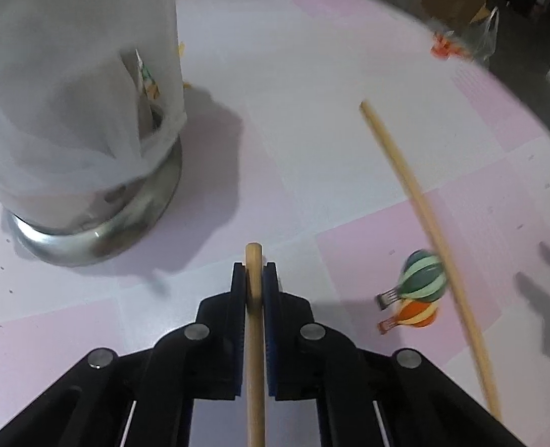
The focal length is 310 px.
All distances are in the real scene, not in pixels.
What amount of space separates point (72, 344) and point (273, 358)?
0.354 feet

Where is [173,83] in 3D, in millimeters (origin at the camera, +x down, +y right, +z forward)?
(-57, -41, 113)

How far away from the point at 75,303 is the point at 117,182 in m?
0.08

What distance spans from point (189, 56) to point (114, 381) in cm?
22.4

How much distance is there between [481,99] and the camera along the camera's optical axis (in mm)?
239

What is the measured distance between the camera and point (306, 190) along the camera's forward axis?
0.17 m

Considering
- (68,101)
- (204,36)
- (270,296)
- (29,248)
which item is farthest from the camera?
(204,36)

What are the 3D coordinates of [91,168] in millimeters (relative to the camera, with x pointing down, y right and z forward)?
(-16, -56, 81)

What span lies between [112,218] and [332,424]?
13.0cm

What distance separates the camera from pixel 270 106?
0.635 ft

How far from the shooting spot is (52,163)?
6.7cm

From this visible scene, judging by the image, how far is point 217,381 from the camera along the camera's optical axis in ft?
0.22

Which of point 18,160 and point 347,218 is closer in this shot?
point 18,160

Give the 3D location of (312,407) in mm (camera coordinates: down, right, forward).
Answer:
(85, 18, 124)

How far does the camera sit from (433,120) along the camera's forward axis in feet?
0.69

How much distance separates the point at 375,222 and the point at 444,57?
234 millimetres

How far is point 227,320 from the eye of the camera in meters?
0.09

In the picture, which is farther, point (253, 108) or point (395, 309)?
point (253, 108)

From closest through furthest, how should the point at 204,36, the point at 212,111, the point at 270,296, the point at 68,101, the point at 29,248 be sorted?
1. the point at 68,101
2. the point at 270,296
3. the point at 29,248
4. the point at 212,111
5. the point at 204,36

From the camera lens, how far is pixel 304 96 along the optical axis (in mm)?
202

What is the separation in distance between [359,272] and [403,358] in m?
0.09

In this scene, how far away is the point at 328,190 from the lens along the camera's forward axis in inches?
6.75
